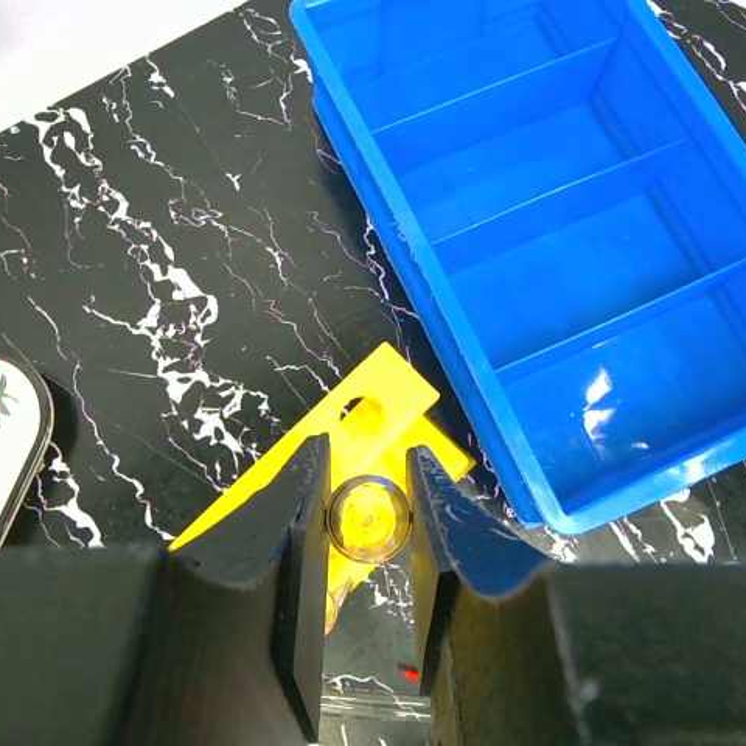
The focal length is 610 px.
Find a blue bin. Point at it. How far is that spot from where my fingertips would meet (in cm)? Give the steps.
Where the fingertips would meet: pixel (375, 457), depth: about 14.9 cm
Blue bin: pixel (533, 148), depth: about 42.6 cm
Forward = object depth - fingertip depth = 42.6 - 14.9 = 27.7 cm
Right of the fingertips: about 10.8 cm
Down from the fingertips: about -18.2 cm
Distance = sqrt(forward^2 + right^2 + down^2) = sqrt(27.7^2 + 10.8^2 + (-18.2)^2) = 34.9 cm
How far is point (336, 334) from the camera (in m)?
0.399
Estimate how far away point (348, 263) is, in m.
0.411
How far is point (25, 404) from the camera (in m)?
0.377
